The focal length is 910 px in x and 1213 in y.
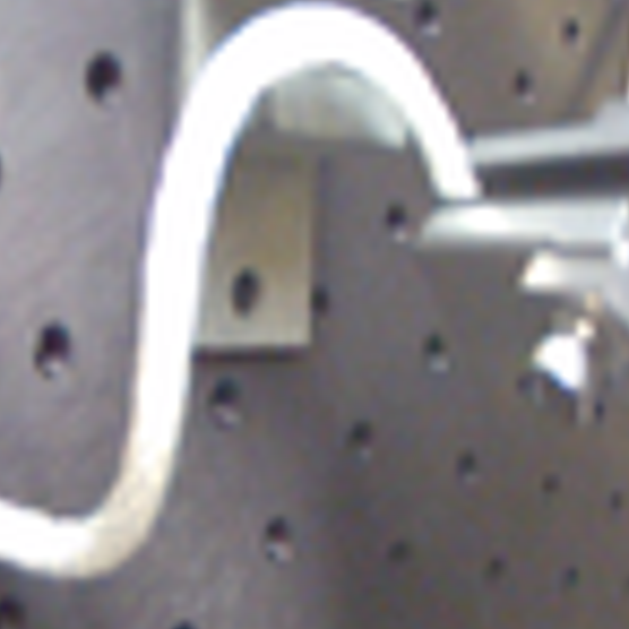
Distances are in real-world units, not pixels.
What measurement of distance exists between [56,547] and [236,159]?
0.061m

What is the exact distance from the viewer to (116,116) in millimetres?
147

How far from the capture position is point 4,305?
13.7cm

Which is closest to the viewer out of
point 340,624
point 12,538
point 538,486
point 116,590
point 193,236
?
point 193,236

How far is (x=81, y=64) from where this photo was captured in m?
0.142

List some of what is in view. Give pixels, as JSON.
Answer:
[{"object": "cable", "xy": [211, 124]}]

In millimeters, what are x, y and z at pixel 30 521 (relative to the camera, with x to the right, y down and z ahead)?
(-43, 24, 131)

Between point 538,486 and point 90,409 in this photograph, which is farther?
point 538,486

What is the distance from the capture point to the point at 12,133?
135 millimetres

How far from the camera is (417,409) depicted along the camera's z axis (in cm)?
19.8

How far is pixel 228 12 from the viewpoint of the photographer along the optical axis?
6.11 inches

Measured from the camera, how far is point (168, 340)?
108mm

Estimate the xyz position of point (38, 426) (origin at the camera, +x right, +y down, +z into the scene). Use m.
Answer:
(-0.044, 0.014, 0.142)

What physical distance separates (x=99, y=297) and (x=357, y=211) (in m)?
0.058

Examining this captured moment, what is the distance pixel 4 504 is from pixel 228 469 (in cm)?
4.4

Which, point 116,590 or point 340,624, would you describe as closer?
point 116,590

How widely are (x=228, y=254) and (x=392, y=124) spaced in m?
0.034

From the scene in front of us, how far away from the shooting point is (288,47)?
0.113m
